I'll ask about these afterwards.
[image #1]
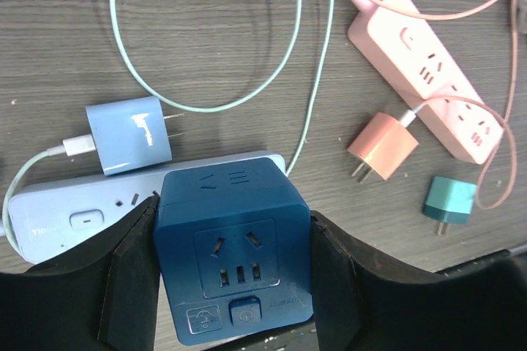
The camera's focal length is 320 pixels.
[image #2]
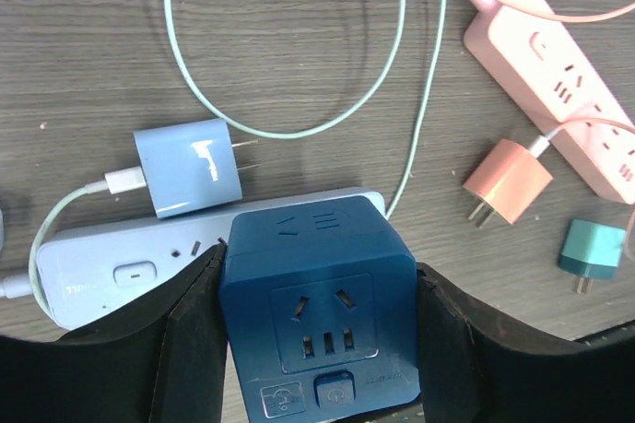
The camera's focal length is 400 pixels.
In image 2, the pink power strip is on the right.
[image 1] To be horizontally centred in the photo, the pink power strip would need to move left.
